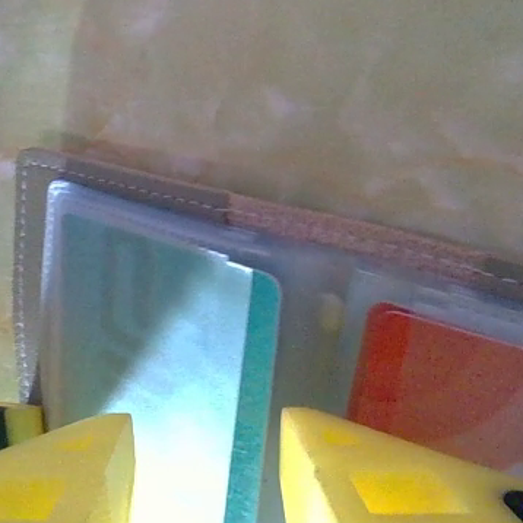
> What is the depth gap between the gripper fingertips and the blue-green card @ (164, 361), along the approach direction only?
Approximately 24 millimeters.
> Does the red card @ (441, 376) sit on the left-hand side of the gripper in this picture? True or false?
false
